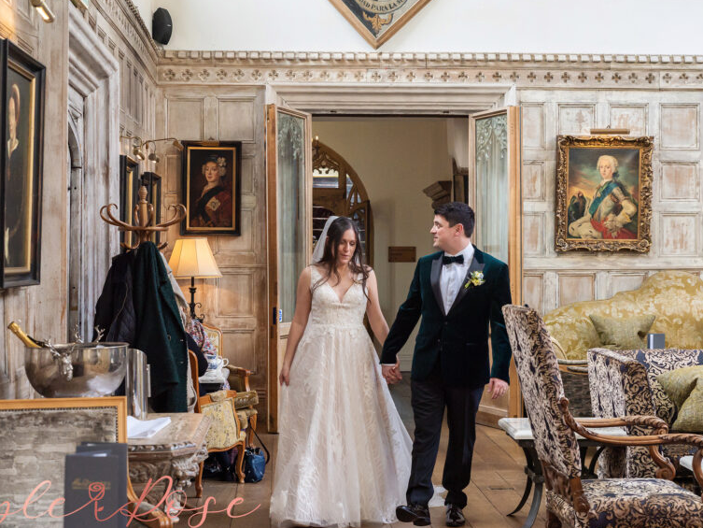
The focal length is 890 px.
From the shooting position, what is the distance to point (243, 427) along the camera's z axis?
6.20 m

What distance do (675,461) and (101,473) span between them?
140 inches

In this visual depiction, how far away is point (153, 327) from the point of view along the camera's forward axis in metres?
4.39

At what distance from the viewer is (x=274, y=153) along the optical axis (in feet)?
24.8

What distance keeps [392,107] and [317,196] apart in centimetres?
502

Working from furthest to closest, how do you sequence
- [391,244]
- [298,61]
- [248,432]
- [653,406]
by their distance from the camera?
1. [391,244]
2. [298,61]
3. [248,432]
4. [653,406]

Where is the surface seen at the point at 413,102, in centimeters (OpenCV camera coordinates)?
(58, -151, 827)

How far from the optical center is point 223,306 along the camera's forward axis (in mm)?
8175

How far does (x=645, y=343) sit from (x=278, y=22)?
4.38 m

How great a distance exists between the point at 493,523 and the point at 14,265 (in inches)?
118

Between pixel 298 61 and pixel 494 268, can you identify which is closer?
pixel 494 268

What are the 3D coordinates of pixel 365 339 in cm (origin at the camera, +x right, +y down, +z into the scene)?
(8, 43, 507)

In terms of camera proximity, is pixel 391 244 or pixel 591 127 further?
pixel 391 244

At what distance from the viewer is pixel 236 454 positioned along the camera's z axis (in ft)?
20.1

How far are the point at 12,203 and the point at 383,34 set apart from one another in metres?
5.21

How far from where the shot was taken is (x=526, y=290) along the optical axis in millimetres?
8287

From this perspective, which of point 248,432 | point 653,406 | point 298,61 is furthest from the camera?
point 298,61

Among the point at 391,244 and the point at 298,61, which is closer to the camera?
the point at 298,61

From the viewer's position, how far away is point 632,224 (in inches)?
329

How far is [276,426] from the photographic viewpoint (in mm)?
7941

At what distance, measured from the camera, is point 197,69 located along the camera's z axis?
8.12m

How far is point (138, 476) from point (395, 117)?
633 cm

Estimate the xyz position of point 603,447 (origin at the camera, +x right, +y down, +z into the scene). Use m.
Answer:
(1.33, 0.97, 4.70)
